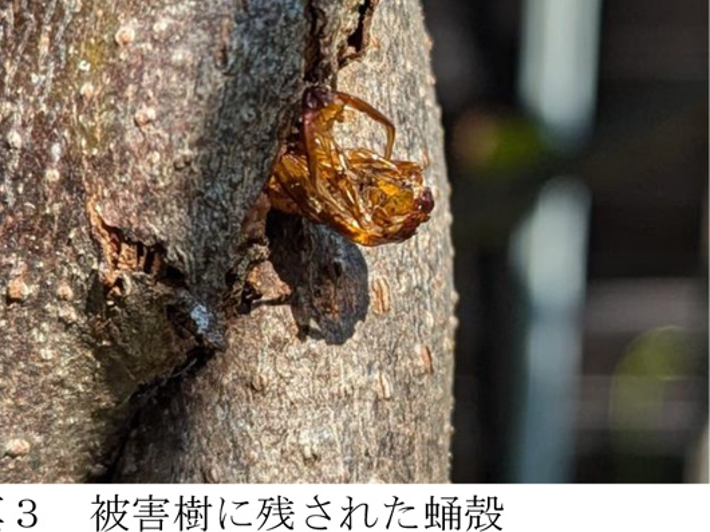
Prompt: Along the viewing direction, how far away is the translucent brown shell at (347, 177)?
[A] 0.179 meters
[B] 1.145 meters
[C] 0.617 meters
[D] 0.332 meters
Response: [A]

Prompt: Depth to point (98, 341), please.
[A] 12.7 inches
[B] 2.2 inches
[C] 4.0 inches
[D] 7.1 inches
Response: [D]

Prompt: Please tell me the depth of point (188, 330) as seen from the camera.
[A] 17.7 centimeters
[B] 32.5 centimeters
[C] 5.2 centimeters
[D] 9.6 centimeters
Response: [A]

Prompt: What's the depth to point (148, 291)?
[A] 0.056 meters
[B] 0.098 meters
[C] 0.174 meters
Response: [C]

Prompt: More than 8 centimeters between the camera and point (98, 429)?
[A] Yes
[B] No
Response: [A]

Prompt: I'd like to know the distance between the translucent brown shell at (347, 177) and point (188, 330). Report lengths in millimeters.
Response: 20 millimeters

